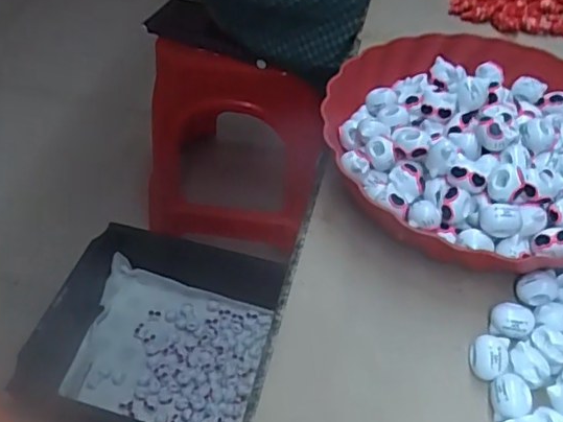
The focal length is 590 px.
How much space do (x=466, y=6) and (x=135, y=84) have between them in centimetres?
78.2

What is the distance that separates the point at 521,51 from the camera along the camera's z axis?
50.7 cm

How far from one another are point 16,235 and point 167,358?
0.921 metres

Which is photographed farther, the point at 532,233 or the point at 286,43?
the point at 286,43

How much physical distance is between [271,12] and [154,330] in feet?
2.098

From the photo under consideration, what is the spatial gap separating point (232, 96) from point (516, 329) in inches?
29.11

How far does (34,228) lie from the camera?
1.727 m

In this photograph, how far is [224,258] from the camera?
111.9 centimetres

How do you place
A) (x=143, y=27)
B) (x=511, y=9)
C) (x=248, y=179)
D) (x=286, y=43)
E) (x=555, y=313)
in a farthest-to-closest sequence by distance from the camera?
(x=248, y=179) > (x=143, y=27) > (x=286, y=43) > (x=511, y=9) > (x=555, y=313)

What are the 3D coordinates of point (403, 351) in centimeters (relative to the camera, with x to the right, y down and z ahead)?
(7.6, 8.7, 36.8)

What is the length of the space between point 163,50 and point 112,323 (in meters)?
0.535

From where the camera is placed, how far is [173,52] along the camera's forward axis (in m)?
1.014

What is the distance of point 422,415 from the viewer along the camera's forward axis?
344mm

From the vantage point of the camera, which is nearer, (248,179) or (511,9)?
(511,9)

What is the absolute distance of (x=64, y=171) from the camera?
159.0cm

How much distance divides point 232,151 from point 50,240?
598 millimetres

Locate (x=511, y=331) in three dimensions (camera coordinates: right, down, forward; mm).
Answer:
(142, 75, 366)

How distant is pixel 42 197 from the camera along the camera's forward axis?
5.508 ft

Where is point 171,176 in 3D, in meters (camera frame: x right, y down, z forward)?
(-0.215, -0.068, 1.153)

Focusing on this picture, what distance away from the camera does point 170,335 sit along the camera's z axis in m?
1.138

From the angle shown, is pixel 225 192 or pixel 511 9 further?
pixel 225 192

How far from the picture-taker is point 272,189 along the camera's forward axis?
1.722 metres

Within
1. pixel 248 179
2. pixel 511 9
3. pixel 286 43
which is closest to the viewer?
pixel 511 9
